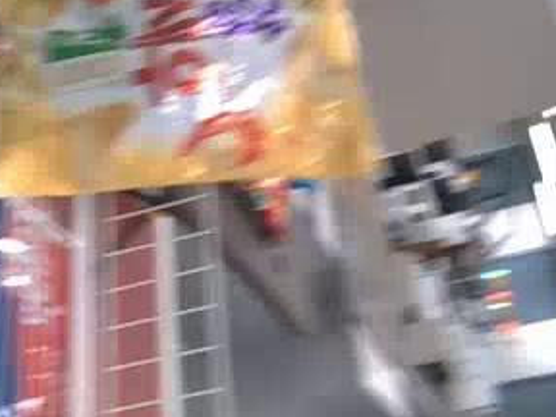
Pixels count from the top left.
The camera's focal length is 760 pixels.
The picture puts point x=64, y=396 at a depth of 48.0 cm.
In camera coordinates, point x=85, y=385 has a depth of 48.1 cm.
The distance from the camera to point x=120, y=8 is 48.2 cm.
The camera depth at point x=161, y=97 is 45.5 cm.
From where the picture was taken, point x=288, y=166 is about 47.5 cm away.
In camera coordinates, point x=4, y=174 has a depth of 44.9 cm.
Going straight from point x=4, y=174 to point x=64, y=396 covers 14.7 cm.
